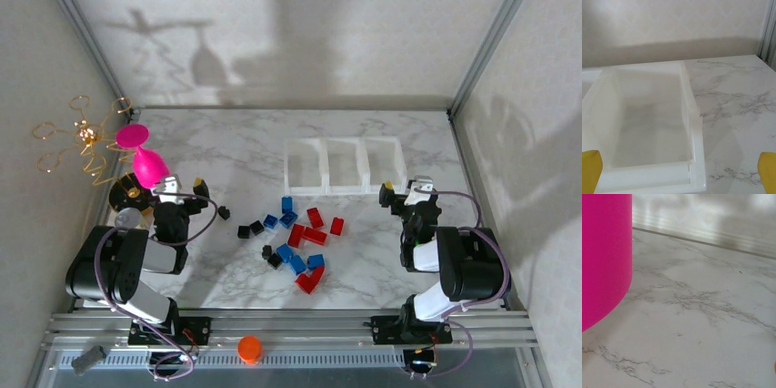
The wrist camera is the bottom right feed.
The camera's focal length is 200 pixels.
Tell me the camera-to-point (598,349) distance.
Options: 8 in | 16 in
8 in
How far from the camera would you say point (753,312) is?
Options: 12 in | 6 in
12 in
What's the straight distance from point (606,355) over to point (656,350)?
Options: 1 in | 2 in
2 in
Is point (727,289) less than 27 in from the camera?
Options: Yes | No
Yes
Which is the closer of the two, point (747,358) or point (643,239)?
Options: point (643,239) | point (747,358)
point (747,358)
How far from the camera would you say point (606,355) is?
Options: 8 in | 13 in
8 in
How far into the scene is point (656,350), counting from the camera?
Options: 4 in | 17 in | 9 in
9 in
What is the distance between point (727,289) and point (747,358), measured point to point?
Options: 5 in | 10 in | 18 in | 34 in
5 in
